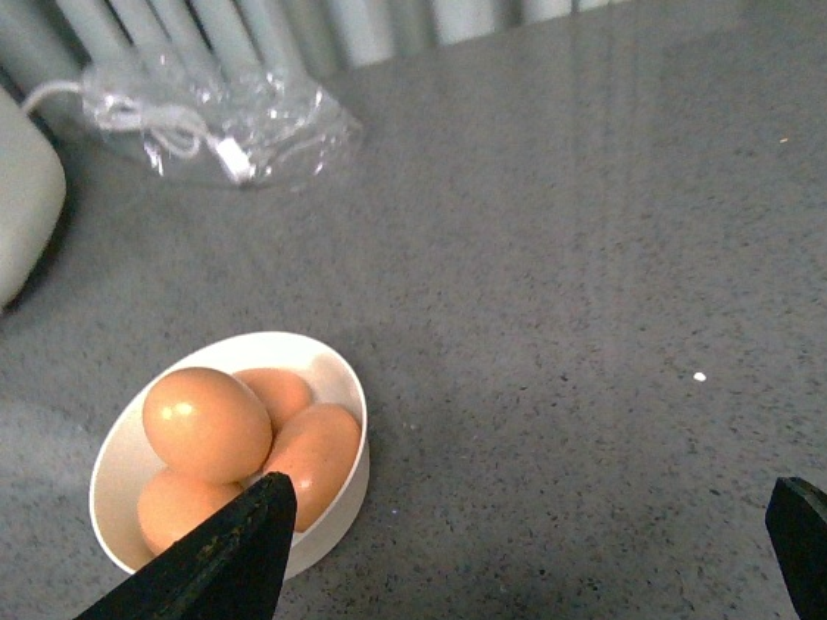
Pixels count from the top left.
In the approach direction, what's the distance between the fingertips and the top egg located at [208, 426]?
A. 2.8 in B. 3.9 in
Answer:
B
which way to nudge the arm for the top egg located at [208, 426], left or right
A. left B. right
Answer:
A
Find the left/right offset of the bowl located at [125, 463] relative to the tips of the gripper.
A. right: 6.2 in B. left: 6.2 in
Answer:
B
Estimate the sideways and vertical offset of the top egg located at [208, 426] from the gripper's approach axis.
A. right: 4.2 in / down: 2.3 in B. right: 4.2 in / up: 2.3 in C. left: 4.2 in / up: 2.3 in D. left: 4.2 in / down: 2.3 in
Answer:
D
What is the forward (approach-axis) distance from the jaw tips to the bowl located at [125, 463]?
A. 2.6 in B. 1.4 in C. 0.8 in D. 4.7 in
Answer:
D
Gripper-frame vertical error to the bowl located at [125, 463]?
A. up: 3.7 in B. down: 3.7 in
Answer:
B
